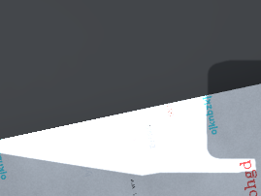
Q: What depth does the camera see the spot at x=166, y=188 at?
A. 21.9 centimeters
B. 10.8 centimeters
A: A
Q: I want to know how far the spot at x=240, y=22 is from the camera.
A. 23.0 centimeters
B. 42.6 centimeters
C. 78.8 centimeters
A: A
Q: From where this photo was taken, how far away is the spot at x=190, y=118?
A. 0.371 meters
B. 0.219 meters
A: B
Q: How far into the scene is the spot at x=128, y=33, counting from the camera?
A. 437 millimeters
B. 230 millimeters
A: B
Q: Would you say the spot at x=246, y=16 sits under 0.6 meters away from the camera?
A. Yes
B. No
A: A
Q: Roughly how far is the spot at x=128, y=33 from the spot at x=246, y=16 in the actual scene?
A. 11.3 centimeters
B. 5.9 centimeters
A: B
